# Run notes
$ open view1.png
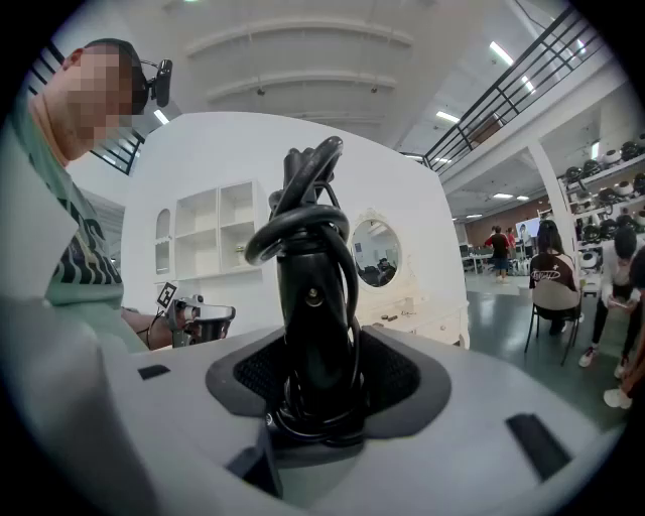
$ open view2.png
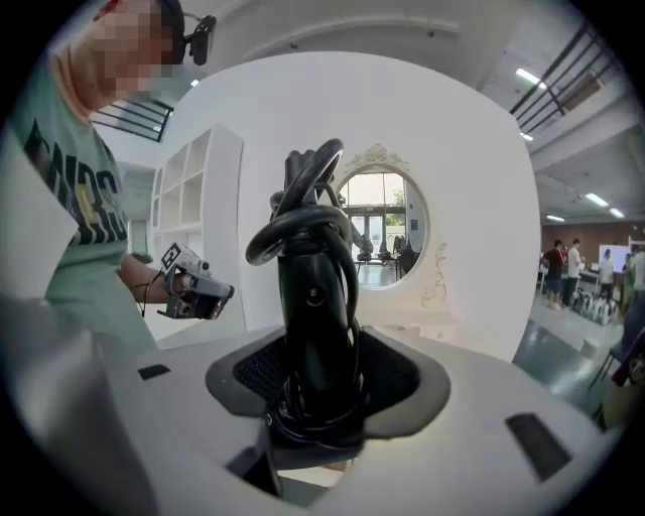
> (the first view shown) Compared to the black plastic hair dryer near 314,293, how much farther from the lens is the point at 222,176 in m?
1.02
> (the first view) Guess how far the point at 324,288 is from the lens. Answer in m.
0.08
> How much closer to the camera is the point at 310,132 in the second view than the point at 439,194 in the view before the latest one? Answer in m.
0.72
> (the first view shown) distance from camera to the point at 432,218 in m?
1.34
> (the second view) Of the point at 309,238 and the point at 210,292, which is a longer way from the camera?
point at 210,292
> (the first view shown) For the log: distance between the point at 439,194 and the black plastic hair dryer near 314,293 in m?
1.99
